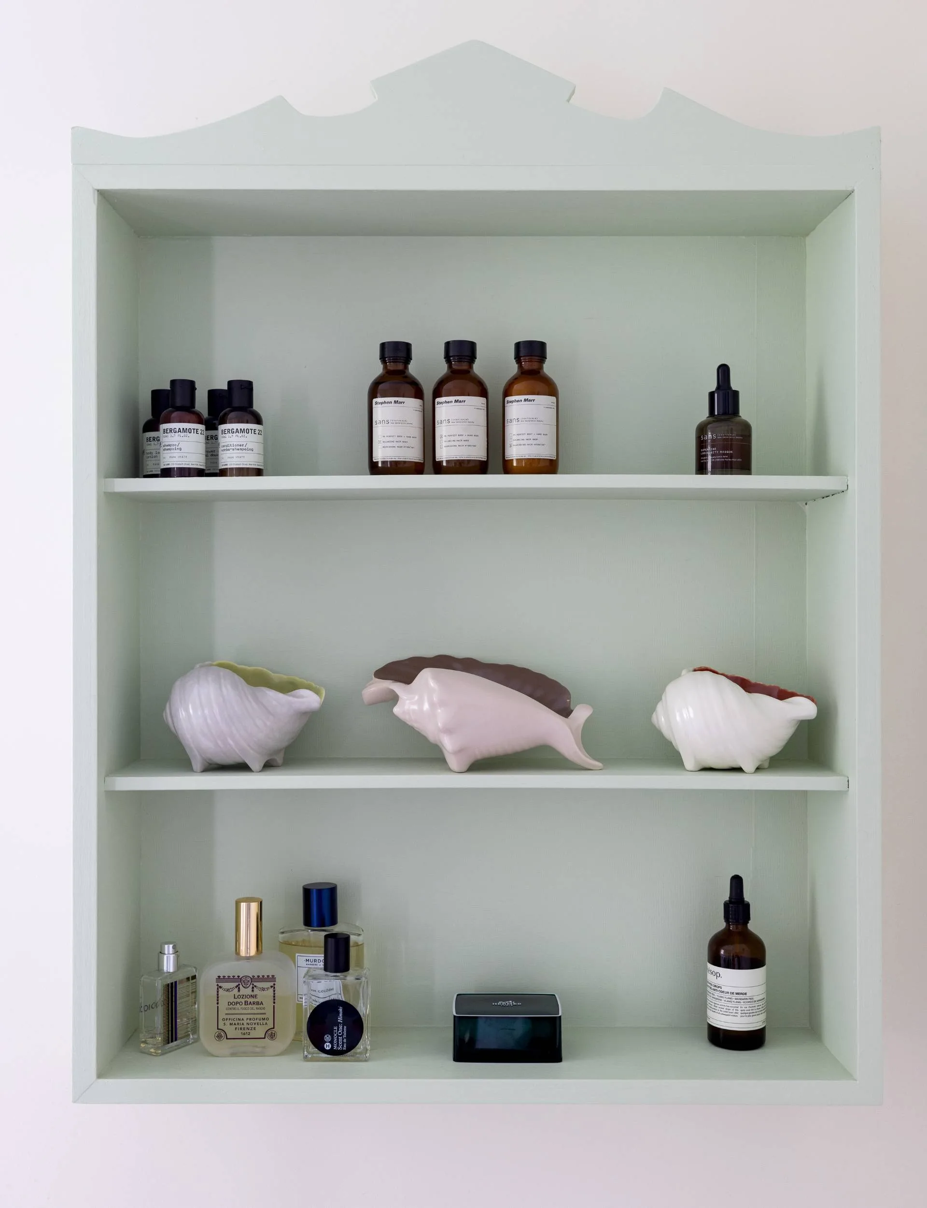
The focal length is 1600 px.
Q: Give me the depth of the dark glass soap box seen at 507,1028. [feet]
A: 4.3 feet or so.
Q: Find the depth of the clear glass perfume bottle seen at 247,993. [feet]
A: The clear glass perfume bottle seen at 247,993 sits about 4.3 feet away.
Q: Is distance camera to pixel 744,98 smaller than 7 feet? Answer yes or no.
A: yes
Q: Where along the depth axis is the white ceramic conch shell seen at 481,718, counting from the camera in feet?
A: It's roughly 4.3 feet from the lens.
